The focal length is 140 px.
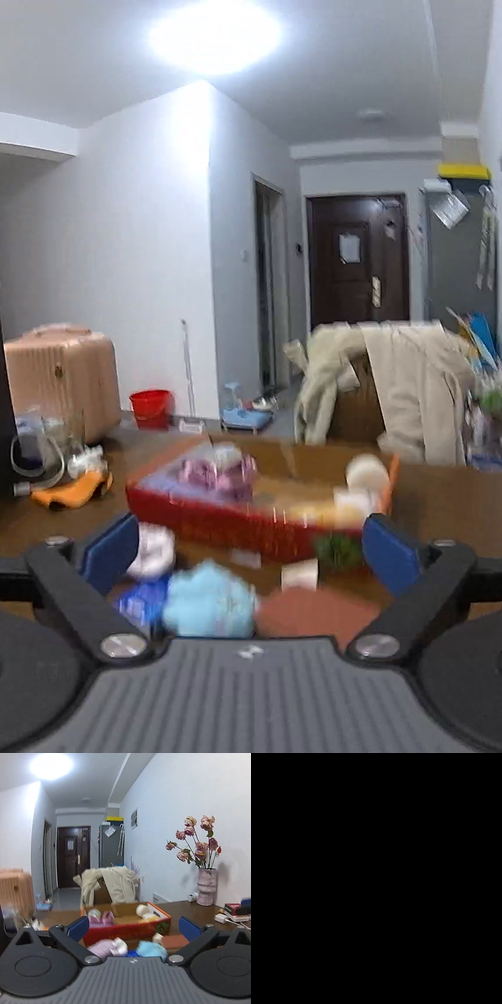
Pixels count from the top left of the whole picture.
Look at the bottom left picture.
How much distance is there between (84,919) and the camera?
128 mm

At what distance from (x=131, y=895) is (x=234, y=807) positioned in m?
1.09

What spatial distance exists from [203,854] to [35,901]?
293.3 centimetres

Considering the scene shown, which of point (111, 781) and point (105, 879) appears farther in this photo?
point (111, 781)

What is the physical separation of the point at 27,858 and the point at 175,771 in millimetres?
2749

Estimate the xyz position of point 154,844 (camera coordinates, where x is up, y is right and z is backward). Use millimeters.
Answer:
(422, 355, -1707)

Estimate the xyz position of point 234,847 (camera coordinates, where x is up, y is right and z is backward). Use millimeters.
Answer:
(182, 624, -637)

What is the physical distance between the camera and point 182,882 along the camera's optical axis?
1.20 meters

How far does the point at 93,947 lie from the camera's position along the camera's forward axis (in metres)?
0.37

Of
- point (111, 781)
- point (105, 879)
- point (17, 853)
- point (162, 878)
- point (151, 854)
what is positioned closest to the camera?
point (105, 879)

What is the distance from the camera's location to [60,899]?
343.7 centimetres

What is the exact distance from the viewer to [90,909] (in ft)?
2.10

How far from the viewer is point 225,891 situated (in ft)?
2.39

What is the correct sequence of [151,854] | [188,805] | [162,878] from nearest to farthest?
[188,805] → [162,878] → [151,854]

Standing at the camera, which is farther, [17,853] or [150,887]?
[17,853]

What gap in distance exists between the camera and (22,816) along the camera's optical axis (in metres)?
2.13

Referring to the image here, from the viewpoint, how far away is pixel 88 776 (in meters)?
2.27

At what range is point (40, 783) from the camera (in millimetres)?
2140

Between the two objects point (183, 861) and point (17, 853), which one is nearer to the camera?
point (183, 861)

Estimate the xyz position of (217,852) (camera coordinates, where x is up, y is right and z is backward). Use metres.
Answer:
(0.138, 0.473, -0.629)

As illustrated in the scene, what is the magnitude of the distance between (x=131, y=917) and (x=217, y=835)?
2.435 ft

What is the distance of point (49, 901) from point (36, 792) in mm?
2348

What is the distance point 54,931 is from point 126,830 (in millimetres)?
3033
